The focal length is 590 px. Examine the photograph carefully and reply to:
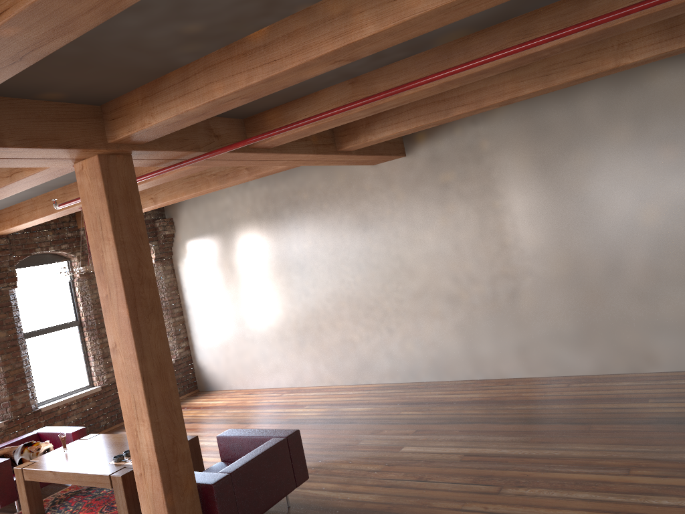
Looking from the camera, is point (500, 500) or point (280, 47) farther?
point (500, 500)

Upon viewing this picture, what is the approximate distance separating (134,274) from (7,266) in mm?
4977

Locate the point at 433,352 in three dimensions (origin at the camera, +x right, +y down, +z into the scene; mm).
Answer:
(1236, 1673, 8081)

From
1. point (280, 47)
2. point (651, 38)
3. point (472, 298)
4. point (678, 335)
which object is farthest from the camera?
point (472, 298)

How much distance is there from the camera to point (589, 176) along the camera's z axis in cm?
682

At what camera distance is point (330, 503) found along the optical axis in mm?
4988

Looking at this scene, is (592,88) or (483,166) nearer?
(592,88)

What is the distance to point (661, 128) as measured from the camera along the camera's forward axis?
6.39 m

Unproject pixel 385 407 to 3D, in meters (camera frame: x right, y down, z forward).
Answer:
(0.54, 2.21, 7.38)

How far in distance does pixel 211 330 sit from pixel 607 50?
7673mm

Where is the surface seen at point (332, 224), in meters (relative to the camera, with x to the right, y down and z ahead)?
(-0.15, -0.07, 8.76)

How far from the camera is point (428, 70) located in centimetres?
433

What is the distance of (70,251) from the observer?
8.98 m

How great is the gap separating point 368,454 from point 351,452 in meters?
0.23

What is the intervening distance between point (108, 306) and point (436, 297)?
188 inches

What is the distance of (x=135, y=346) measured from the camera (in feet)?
13.5

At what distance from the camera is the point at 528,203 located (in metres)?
7.21

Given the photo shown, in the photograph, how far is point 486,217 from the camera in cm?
751

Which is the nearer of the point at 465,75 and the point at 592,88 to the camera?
the point at 465,75

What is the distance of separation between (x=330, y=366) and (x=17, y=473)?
4.35 metres

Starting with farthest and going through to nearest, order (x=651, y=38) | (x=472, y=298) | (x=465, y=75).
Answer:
(x=472, y=298) > (x=651, y=38) > (x=465, y=75)

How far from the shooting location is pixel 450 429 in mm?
6161

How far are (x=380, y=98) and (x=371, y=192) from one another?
4.47 m
